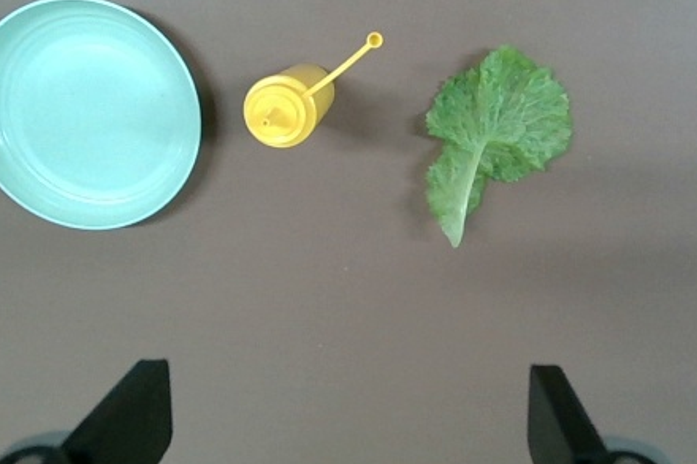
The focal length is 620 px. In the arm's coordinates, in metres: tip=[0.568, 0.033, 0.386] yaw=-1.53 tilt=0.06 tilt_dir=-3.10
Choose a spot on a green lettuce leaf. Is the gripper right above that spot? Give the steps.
Green lettuce leaf: at (498, 116)
Spot straight below the gripper: (378, 145)
Gap right in the picture ~ 0.102 m
Gap up in the picture ~ 0.027 m
Picture right, in the arm's axes = (cos(yaw), sin(yaw)) = (cos(-1.53), sin(-1.53)) = (0.041, -0.999)
Picture up, in the arm's axes = (-sin(yaw), cos(yaw)) = (0.999, 0.041)
Move = gap right * picture right + gap up * picture up = 0.102 * (0.041, -0.999) + 0.027 * (0.999, 0.041) = (0.031, -0.101) m
New position = tip + move = (0.568, 0.033) + (0.031, -0.101) = (0.599, -0.068) m
Length of the move = sqrt(0.031**2 + (-0.101)**2) = 0.106 m
Lined up (within 0.02 m)? 0.106 >= 0.02, so no
